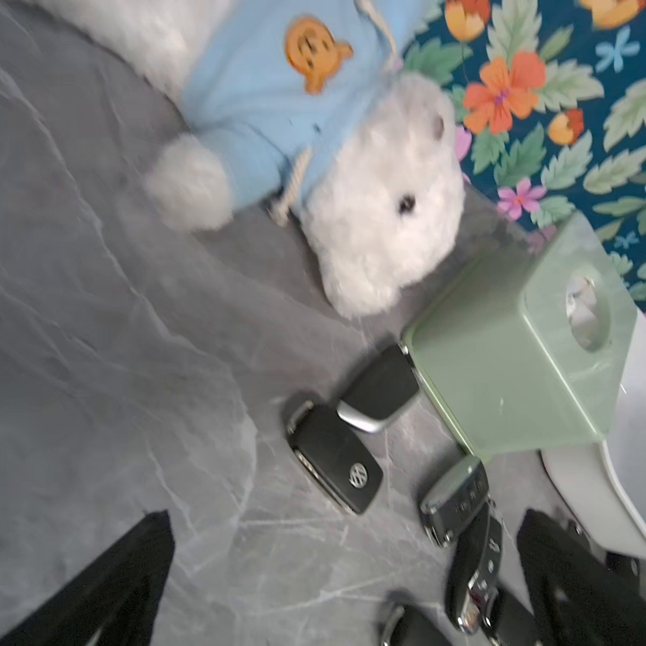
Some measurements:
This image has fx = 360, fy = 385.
Q1. I want to know how far the black car key seen at (332, 454) is from the camera. In inches, please. Reply in plain English.
A1. 8.3in, roughly.

Q2. The gripper needs to line up with the black car key seen at (332, 454); what side-to-side move does that take? In inches, please. Reply in plain English.
A2. Estimate: 0.5in to the left.

Q3. How far apart sideways are the gripper tips and the round silver badge, and in what direction? In inches, please. Reply in plain English.
A3. Roughly 0.1in to the right for the round silver badge.

